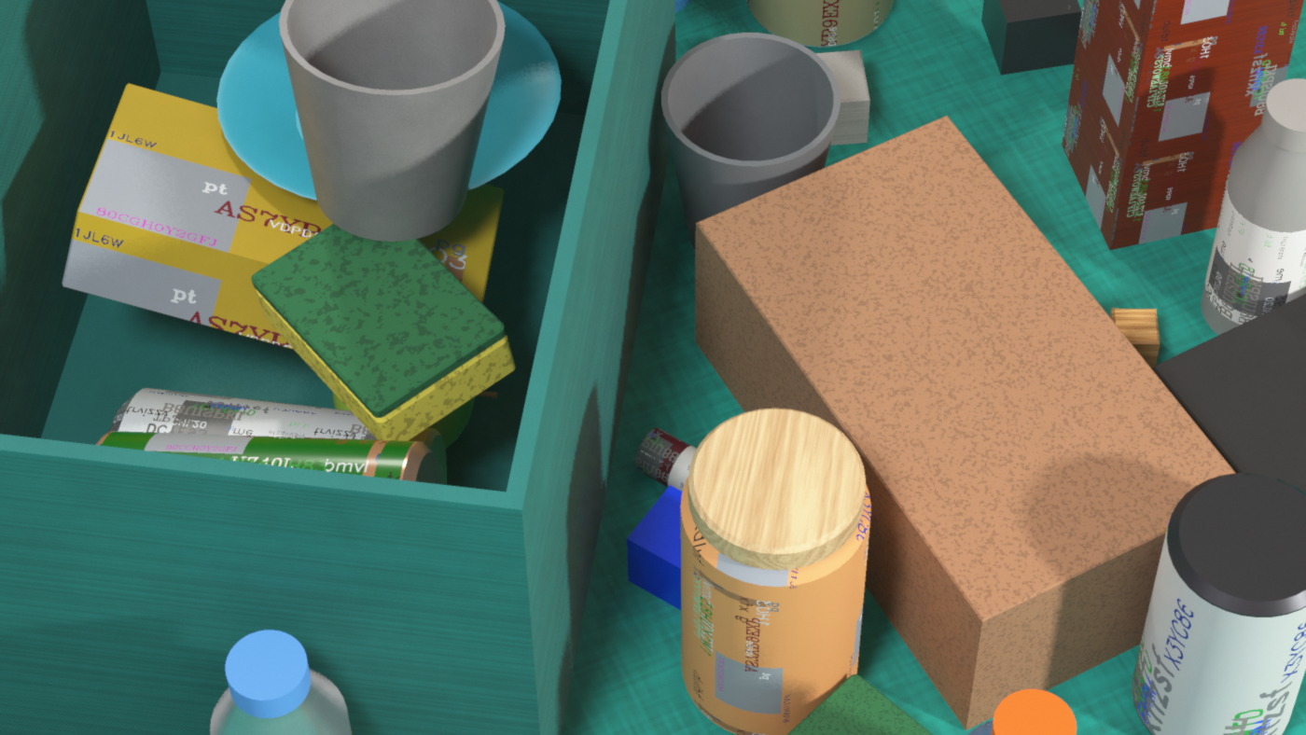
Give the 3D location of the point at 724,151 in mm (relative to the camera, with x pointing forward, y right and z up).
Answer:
(1385, 33, 101)

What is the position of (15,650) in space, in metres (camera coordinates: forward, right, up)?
(1.163, -0.250, -0.111)

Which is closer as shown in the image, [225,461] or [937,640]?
[225,461]

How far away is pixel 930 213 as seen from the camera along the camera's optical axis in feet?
4.206

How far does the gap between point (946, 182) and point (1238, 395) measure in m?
0.156

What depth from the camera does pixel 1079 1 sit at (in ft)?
4.839

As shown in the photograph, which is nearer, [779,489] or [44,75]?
[779,489]

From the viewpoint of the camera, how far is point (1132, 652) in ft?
4.099

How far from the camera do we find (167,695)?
46.24 inches

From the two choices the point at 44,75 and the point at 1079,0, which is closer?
the point at 44,75

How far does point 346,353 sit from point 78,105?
0.231 meters

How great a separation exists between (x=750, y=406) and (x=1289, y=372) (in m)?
0.235

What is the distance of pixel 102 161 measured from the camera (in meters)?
1.230

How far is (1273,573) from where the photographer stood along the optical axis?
1.128 metres

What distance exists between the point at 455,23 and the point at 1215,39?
0.331 metres

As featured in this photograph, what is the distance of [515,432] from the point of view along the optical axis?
1317 mm

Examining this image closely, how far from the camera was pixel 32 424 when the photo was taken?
4.276 ft
